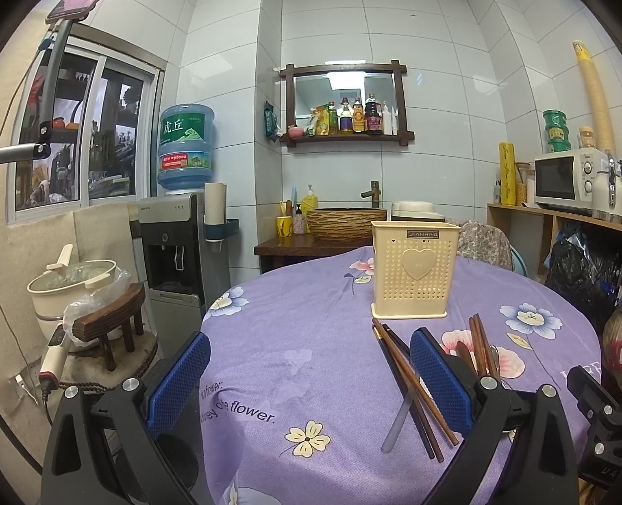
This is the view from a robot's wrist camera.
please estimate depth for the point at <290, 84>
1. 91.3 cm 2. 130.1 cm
2
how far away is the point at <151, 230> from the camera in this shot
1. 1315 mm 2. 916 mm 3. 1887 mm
2
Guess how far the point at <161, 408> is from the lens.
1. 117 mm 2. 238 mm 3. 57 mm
3
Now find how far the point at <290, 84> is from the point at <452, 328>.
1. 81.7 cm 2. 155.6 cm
2
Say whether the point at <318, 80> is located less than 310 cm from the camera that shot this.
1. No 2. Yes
2
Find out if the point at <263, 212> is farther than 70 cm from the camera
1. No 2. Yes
2
